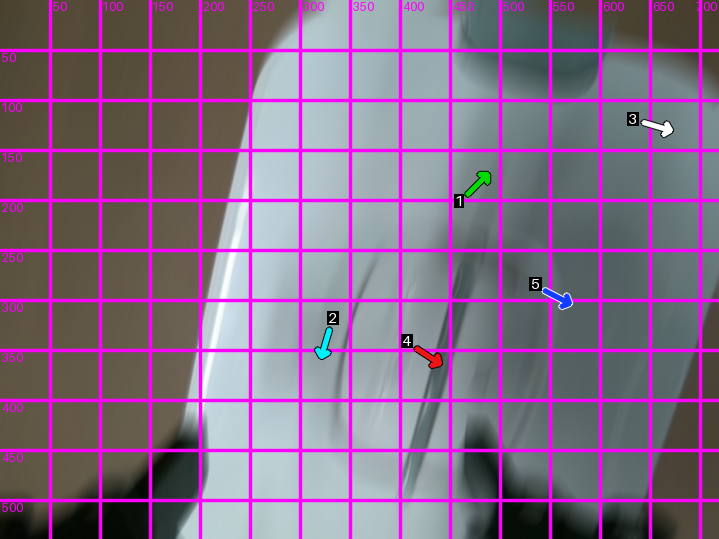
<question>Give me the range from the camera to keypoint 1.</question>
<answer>0.20 m</answer>
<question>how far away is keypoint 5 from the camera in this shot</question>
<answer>0.21 m</answer>
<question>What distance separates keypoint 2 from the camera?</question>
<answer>0.21 m</answer>
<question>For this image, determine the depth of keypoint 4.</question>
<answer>0.21 m</answer>
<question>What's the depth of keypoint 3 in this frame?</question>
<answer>0.20 m</answer>
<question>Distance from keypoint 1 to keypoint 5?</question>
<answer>0.07 m</answer>
